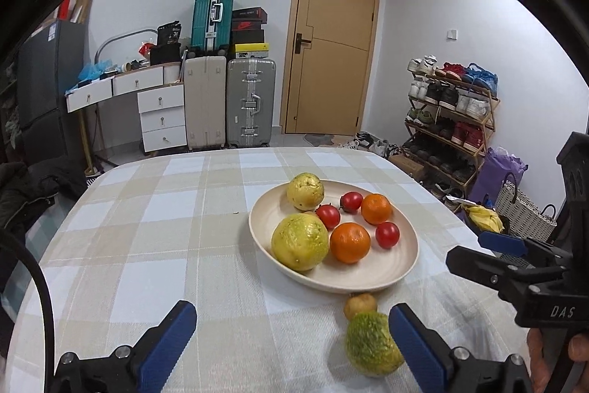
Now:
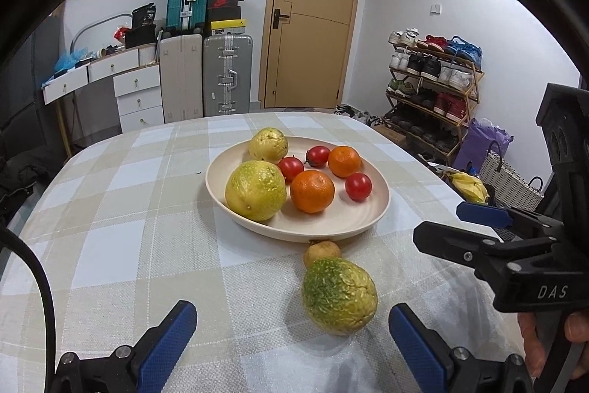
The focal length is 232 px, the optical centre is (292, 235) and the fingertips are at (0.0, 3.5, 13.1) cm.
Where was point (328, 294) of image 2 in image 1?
[371, 346]
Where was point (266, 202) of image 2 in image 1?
[313, 256]
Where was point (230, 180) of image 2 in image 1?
[277, 231]
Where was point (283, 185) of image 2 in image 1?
[327, 239]
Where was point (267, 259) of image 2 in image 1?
[310, 308]
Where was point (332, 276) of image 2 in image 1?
[375, 330]
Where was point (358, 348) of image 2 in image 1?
[389, 388]
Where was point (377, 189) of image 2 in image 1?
[405, 238]
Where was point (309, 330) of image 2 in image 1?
[348, 371]
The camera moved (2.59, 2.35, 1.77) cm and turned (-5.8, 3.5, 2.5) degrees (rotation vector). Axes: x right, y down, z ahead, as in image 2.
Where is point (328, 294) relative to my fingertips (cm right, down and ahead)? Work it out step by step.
Match in image 1: (371, 346)
Lens distortion: too large to triangulate
Depth by eye ≈ 12.3 cm
Right of the camera = (x - centre x) * depth / focal length = (328 - 292) * 12.3 / 232 = 1.9 cm
Down from the camera = (y - centre y) * depth / focal length = (294 - 235) * 12.3 / 232 = 3.1 cm
Offset = (right, down, depth) - fingertips = (1.9, 3.1, 12.3) - (0.0, 3.5, 13.1) = (1.9, -0.4, -0.8) cm
Would closing now pinch that exact spot? maybe
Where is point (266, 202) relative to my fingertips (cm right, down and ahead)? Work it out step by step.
Match in image 1: (313, 256)
Lens distortion: small
With the camera's turn undone = (313, 256) rotated by (5.8, -3.5, -2.5) degrees = (299, 232)
Shift in x = 299 - 266 = 33 px
Pixels from centre = 299 - 292 = 7 px
Depth = (focal length * move right - pixels from centre * move ahead) / shift = (232 * 2.59 - 7 * 1.77) / 33 = (600.88 - 12.39) / 33 = 588.49 / 33 = 17.8 cm
Right of the camera = (x - centre x) * depth / focal length = (266 - 292) * 17.8 / 232 = -2.0 cm
Down from the camera = (y - centre y) * depth / focal length = (202 - 235) * 17.8 / 232 = -2.5 cm
Offset = (right, down, depth) - fingertips = (-2.0, -2.5, 17.8) - (0.0, 3.5, 13.1) = (-2.0, -6.0, 4.7) cm
Would closing now pinch that exact spot? no
